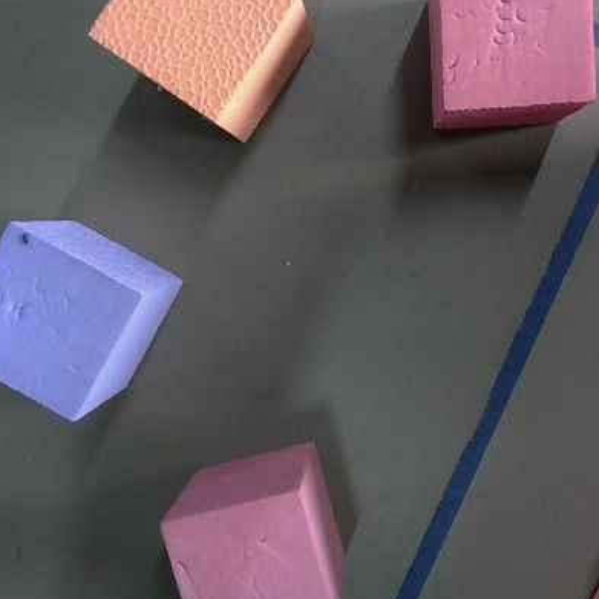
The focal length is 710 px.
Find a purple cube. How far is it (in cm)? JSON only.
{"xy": [57, 319], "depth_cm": 28.3}
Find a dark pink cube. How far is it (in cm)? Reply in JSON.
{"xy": [513, 34], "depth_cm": 27.7}
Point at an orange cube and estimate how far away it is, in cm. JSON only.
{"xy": [202, 22], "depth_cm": 27.5}
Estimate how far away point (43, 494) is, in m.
0.346
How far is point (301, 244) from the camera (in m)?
0.339
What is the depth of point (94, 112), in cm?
33.5
